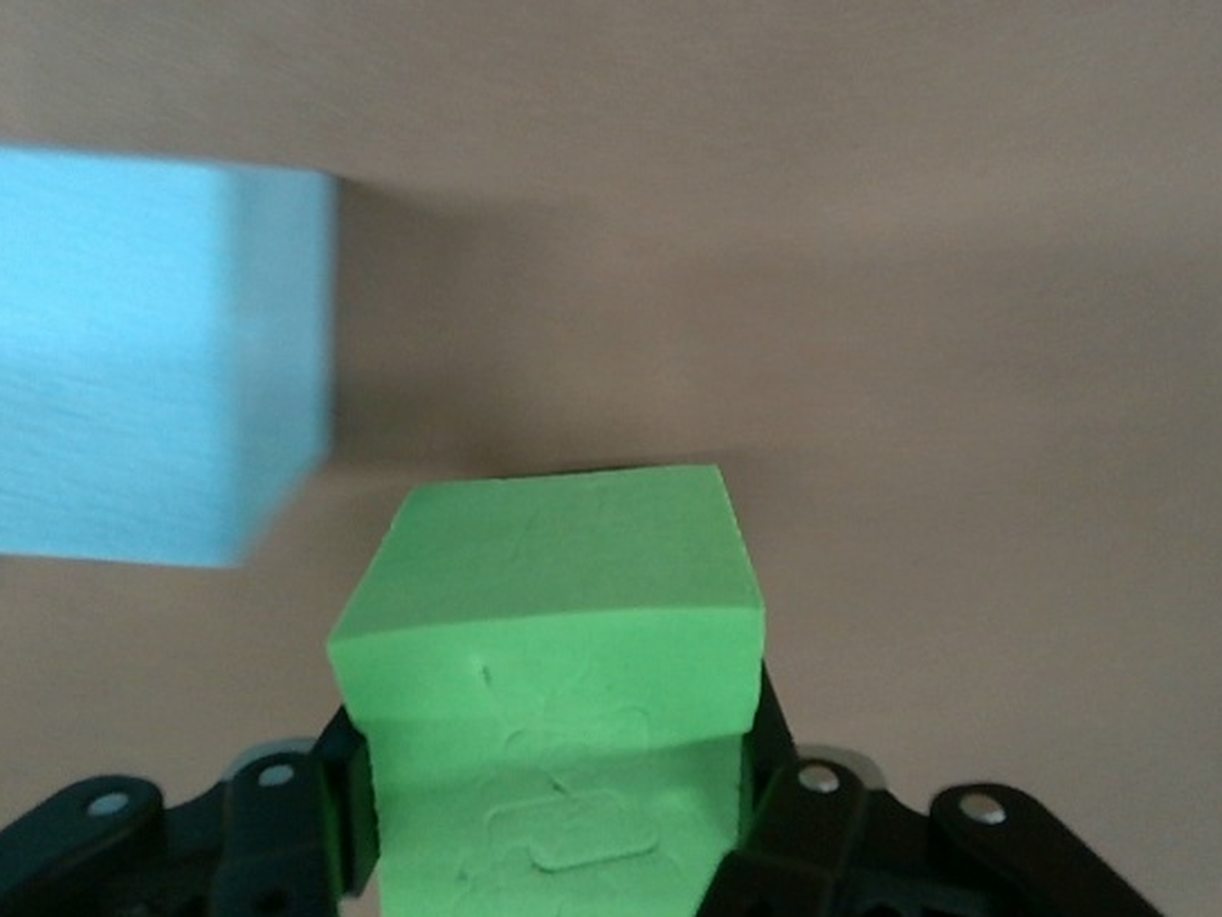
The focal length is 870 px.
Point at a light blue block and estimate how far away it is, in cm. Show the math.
Location: (113, 320)
Endpoints: (107, 559), (116, 159)
Size in the image = √((116 − 107)² + (559 − 159)²) = 400 px
True size ≈ 5.7 cm
Depth = focal length × true size / size in the image = 870 × 5.7 / 400 = 12.4 cm
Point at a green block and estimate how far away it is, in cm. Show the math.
Location: (549, 641)
Endpoints: (342, 696), (758, 696)
Size in the image = 758 − 342 = 416 px
True size ≈ 5.9 cm
Depth = focal length × true size / size in the image = 870 × 5.9 / 416 = 12.3 cm
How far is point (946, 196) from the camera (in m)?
0.186
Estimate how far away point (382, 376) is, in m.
0.185
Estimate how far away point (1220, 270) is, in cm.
19.5
